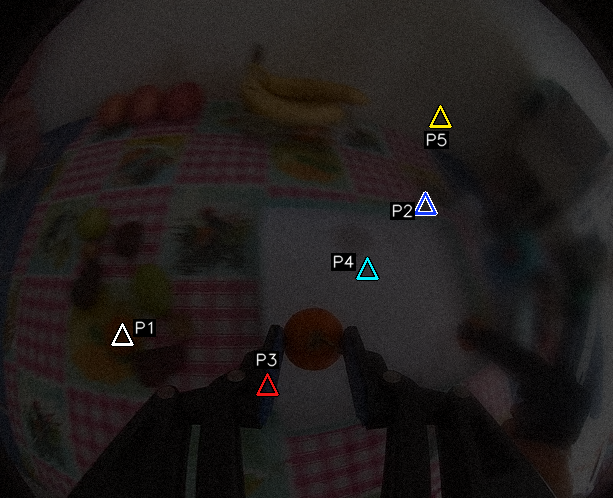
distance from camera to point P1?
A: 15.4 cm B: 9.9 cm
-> A
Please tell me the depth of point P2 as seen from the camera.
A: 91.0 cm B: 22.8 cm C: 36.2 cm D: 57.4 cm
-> C
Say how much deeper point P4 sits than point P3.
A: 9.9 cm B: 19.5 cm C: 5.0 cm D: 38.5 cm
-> B
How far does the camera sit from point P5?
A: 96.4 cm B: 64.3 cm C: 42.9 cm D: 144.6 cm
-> C
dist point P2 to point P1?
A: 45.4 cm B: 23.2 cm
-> A
